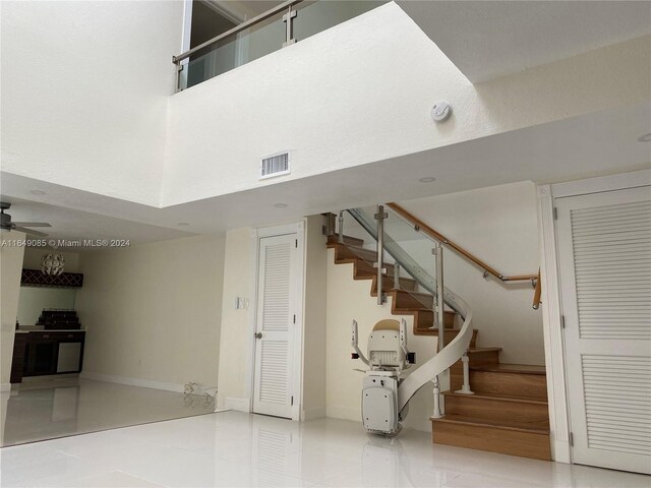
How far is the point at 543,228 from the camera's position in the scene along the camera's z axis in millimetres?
4246

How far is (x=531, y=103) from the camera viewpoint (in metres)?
3.04

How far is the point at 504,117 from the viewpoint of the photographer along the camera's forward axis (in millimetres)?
3150

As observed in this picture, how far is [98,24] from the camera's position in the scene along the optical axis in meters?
4.88

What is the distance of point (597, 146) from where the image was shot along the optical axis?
11.3 ft

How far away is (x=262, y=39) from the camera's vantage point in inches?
191

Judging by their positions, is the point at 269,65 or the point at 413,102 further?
the point at 269,65

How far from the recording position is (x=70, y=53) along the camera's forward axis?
4.62 meters

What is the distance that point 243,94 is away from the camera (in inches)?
192

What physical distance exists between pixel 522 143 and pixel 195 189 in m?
3.31

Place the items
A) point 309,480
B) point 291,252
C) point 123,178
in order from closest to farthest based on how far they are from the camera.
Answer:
point 309,480 → point 123,178 → point 291,252

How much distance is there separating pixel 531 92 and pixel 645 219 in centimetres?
165

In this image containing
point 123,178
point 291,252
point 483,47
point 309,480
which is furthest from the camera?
point 291,252

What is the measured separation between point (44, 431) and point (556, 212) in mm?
5497

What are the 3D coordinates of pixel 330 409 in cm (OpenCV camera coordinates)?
(6, 208, 591)

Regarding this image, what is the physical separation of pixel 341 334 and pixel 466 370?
173 centimetres

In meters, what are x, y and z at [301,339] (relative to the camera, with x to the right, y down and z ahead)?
(-0.29, 1.16, 5.74)

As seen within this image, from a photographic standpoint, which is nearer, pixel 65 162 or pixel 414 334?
pixel 65 162

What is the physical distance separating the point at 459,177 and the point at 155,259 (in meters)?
6.69

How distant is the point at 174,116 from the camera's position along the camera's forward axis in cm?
550

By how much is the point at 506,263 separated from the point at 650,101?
354 cm

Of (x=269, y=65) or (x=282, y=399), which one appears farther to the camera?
(x=282, y=399)

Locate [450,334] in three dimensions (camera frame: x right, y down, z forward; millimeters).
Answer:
(1408, 1028, 5301)
